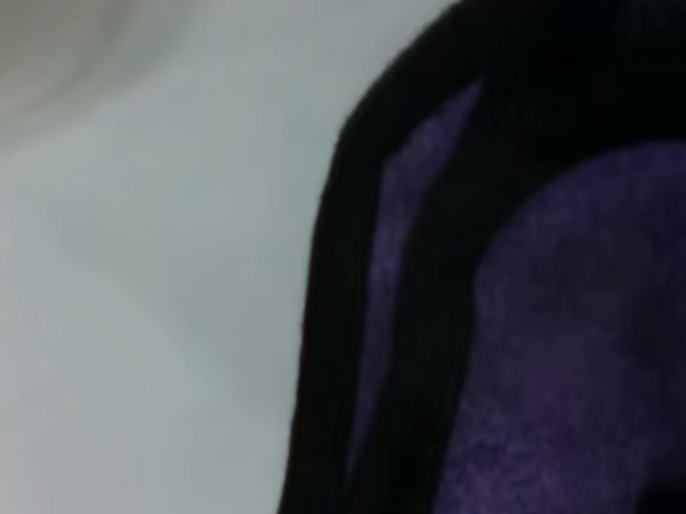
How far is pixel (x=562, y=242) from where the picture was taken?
The depth is 12.2 cm.
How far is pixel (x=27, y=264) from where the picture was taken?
The depth is 14.4 cm.
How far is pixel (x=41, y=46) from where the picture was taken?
The depth is 13.9 cm.
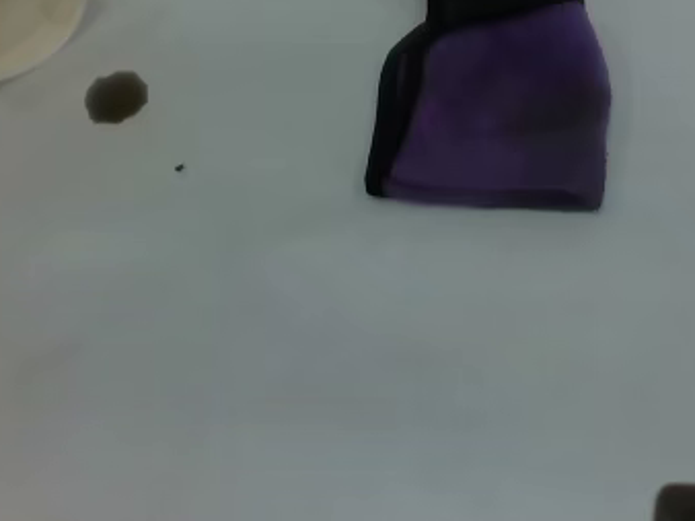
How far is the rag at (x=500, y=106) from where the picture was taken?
The depth is 56.5 cm.
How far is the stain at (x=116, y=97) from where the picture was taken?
The depth is 61.8 cm.
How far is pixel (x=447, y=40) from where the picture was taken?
The depth is 58.4 cm.
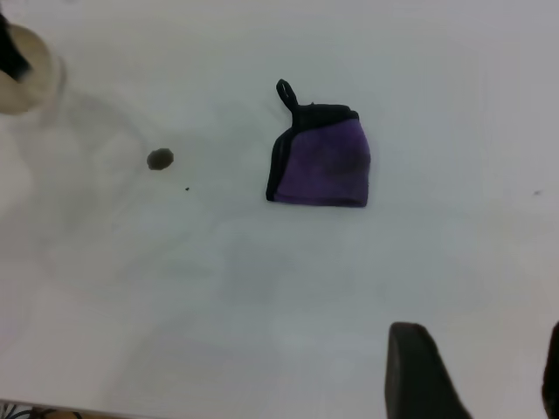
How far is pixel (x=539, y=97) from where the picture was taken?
The depth is 61.0 cm.
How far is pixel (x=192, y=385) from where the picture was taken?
The depth is 47.5 cm.
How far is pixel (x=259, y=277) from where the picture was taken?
The depth is 52.4 cm.
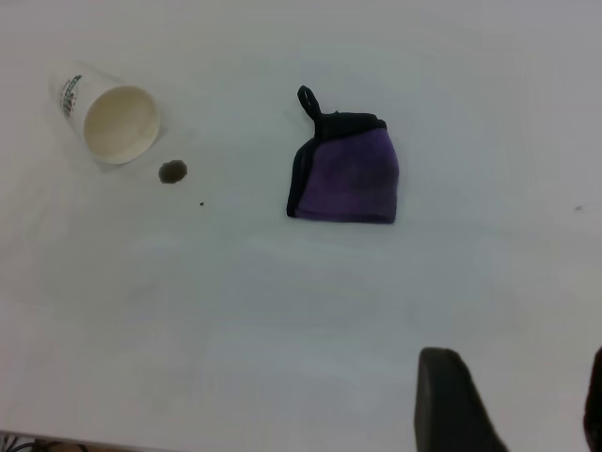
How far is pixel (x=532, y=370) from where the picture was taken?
The depth is 46.9 cm.
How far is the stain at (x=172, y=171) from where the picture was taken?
The depth is 61.6 cm.
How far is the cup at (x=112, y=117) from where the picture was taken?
The depth is 63.3 cm.
